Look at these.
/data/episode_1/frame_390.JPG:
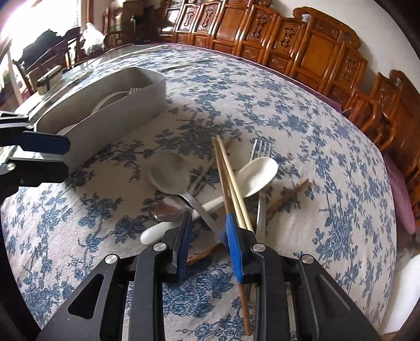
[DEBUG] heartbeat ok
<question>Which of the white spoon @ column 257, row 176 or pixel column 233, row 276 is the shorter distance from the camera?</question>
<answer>pixel column 233, row 276</answer>
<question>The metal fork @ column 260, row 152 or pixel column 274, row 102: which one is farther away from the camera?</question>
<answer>pixel column 274, row 102</answer>
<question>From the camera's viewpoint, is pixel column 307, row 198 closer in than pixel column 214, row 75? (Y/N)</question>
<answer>Y</answer>
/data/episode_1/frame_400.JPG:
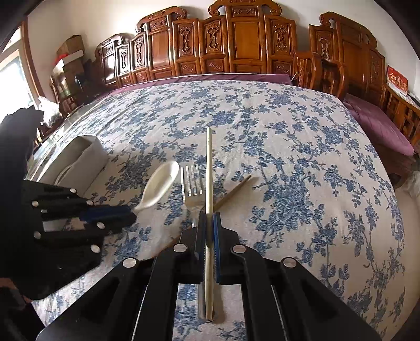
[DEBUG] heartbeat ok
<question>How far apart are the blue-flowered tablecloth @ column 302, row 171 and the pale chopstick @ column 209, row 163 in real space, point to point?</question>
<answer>about 13.5 centimetres</answer>
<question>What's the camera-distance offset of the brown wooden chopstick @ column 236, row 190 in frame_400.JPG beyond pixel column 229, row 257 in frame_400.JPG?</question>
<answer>about 11.7 centimetres</answer>
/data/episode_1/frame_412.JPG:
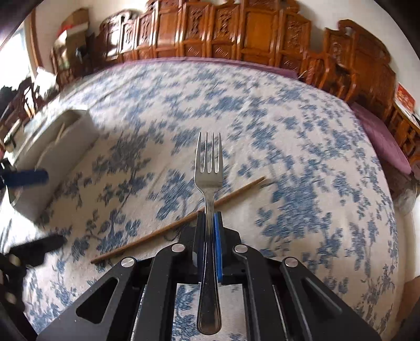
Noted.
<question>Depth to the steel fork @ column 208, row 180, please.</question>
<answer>about 14.7 centimetres</answer>
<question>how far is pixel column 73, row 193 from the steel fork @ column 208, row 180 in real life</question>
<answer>about 18.7 centimetres</answer>
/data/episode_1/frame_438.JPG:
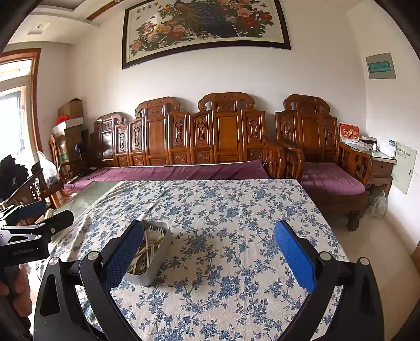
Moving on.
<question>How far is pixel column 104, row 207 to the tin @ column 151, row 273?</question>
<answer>about 51.9 centimetres</answer>
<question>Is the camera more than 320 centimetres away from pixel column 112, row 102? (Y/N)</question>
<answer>N</answer>
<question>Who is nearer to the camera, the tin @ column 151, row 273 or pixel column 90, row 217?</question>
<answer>the tin @ column 151, row 273</answer>
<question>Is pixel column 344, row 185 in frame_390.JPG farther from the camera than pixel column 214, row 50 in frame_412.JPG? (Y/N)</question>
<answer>N</answer>
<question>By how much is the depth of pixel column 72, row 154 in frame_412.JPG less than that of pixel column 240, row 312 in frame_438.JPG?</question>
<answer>6.8 centimetres</answer>
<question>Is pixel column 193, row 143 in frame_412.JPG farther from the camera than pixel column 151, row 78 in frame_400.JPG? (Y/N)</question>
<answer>N</answer>
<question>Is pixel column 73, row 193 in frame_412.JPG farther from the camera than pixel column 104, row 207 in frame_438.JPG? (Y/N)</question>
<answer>N</answer>
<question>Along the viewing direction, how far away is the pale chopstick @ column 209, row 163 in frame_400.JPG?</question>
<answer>about 16.3 centimetres</answer>
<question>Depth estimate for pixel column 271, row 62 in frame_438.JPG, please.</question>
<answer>about 118.3 centimetres</answer>
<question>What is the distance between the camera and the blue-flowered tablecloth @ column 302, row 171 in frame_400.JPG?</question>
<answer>about 20.0 centimetres</answer>
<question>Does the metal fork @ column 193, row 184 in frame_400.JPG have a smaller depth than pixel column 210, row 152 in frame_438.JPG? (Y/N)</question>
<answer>Y</answer>
